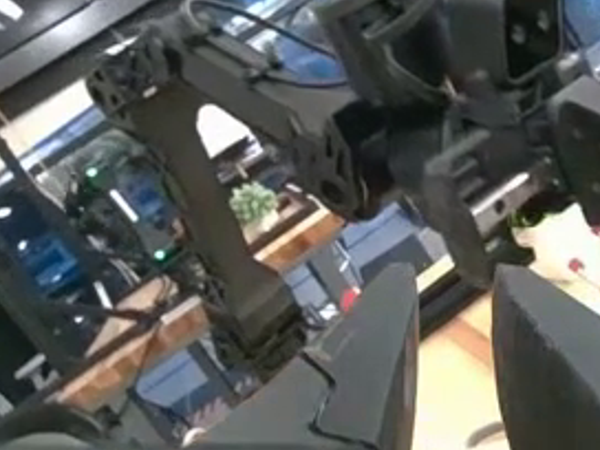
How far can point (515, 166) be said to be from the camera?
0.288 meters

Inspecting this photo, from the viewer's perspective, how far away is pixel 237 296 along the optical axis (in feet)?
2.289

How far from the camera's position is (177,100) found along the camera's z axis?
0.604m

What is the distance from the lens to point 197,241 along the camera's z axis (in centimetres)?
67.1

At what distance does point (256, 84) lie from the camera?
48.4 centimetres

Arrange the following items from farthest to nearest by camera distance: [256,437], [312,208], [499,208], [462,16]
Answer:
[312,208], [462,16], [499,208], [256,437]

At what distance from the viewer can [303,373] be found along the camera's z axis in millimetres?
73

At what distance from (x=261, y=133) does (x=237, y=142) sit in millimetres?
1909

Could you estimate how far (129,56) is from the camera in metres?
0.562

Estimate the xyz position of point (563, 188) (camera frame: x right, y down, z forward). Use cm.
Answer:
(11.2, -1.5, 29.5)

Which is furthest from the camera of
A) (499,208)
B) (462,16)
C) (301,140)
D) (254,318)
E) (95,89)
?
(254,318)

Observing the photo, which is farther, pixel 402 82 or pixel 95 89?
pixel 95 89

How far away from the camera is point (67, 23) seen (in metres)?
4.564

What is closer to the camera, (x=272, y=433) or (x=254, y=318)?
(x=272, y=433)

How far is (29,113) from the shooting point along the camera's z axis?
15.083ft

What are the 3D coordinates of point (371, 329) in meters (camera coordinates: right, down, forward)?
(0.008, 0.012, 0.082)

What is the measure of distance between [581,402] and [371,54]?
30.6cm

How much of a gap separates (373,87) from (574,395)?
0.314 metres

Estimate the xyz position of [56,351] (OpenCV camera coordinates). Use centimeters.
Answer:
(-64.6, 33.7, 206.7)

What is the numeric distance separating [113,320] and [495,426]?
169.6 centimetres

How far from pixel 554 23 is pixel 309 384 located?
0.957ft

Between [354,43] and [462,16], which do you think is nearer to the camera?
[462,16]

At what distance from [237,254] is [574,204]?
42.8 cm
